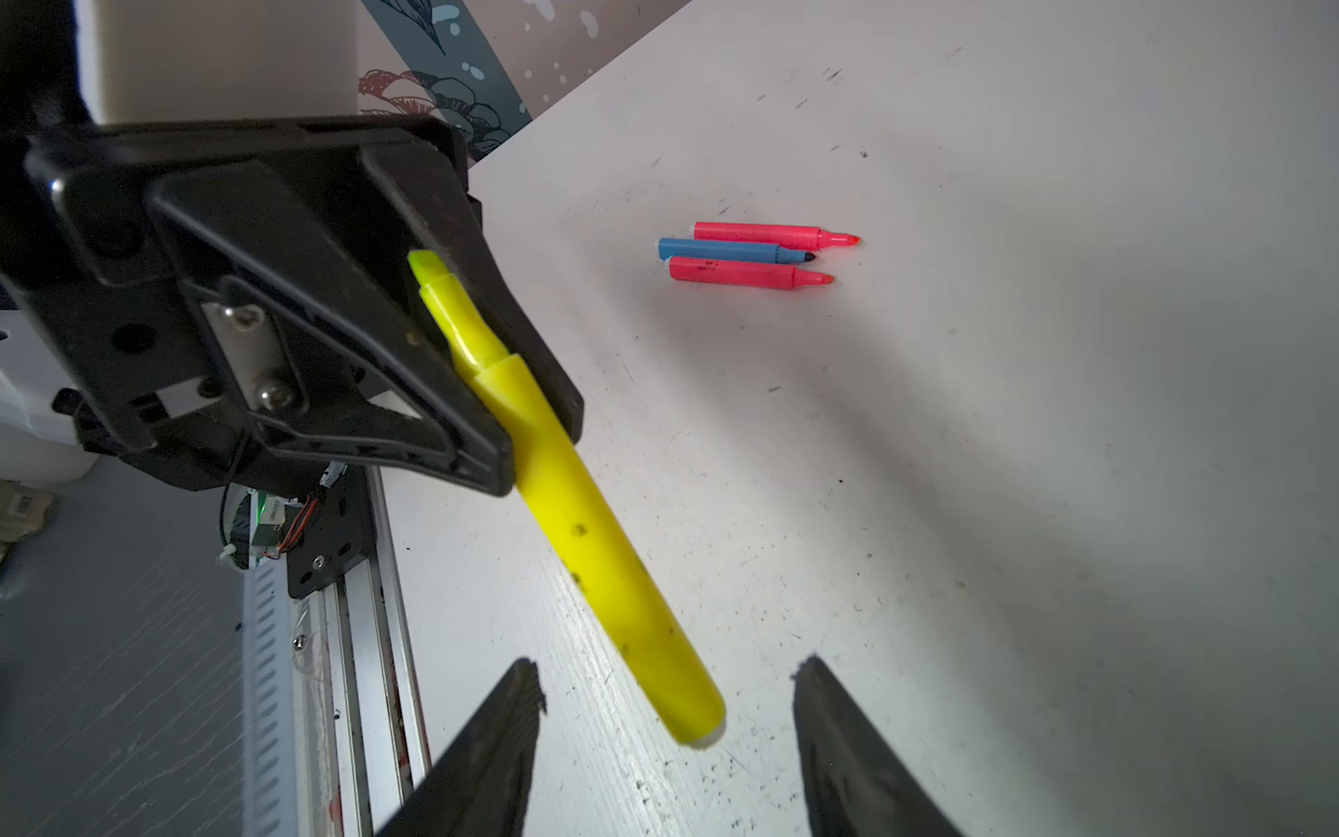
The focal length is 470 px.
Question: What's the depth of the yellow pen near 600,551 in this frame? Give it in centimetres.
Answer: The depth is 9.6 centimetres.

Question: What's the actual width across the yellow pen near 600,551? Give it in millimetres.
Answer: I'd say 14 millimetres.

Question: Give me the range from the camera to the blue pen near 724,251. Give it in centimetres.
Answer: About 34.0 centimetres.

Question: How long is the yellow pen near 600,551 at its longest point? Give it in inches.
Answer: Roughly 4.6 inches at its longest.

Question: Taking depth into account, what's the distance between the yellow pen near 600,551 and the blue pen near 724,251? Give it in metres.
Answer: Straight line: 0.284 metres.

